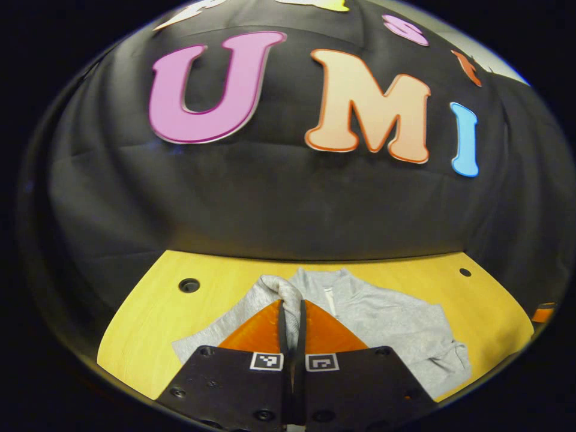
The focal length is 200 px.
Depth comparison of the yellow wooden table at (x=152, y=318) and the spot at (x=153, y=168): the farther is the spot at (x=153, y=168).
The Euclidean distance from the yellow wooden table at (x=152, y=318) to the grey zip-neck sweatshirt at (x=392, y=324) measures 17.9 inches.
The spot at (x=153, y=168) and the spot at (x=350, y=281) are 20.6 inches apart.
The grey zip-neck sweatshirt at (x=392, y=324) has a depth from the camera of 10.2 inches.
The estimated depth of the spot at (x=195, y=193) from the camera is 15.2 inches.
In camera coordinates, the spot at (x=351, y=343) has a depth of 2.9 inches.
